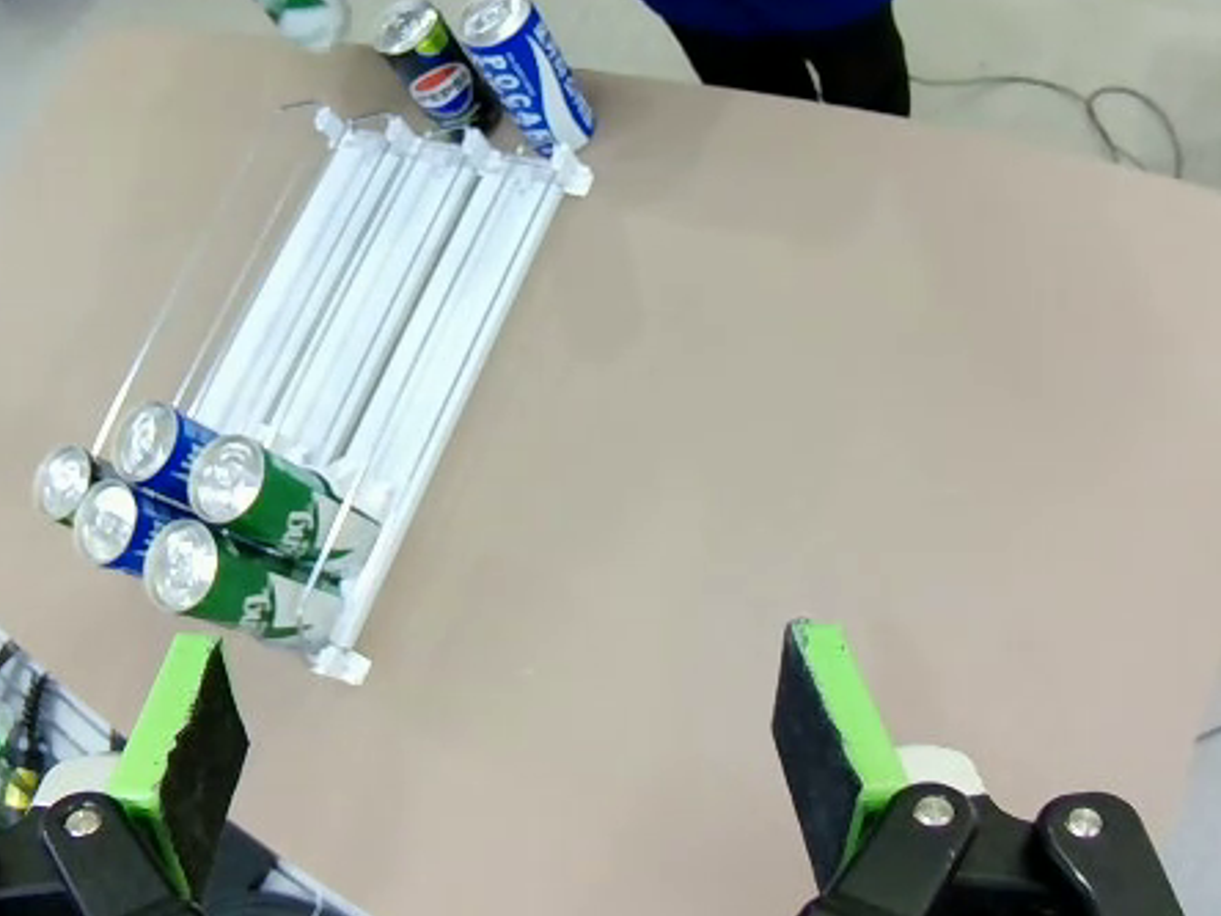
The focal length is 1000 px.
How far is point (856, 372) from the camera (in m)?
0.567
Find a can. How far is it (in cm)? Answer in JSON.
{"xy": [507, 37], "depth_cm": 61.3}
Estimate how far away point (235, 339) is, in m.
0.754
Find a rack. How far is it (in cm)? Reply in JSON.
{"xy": [342, 358], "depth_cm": 70.8}
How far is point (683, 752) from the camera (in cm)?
51.5
